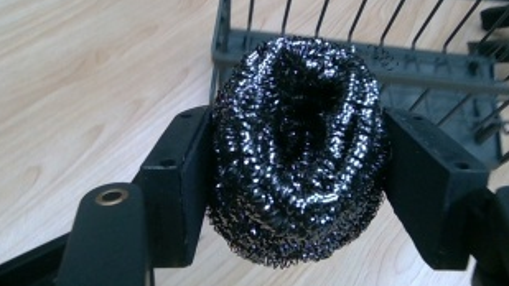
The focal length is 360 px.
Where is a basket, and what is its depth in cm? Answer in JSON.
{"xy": [471, 89], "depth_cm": 21.4}
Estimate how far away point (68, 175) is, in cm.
24.7
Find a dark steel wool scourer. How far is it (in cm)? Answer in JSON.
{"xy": [302, 142], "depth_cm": 8.7}
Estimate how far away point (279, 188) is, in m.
0.078
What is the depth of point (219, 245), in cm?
23.4
